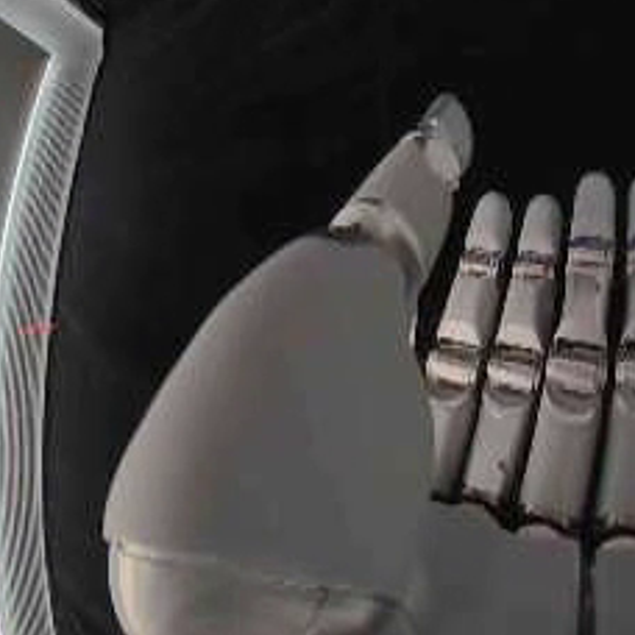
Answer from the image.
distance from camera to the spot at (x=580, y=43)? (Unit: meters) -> 0.424 m
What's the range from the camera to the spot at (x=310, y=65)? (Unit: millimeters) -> 734 mm
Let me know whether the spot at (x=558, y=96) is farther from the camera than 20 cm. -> yep
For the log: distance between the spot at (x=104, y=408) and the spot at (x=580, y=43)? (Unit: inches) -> 54.8 in
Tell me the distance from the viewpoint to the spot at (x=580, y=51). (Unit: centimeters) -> 42.4 cm
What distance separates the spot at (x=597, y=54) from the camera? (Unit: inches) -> 16.1 in
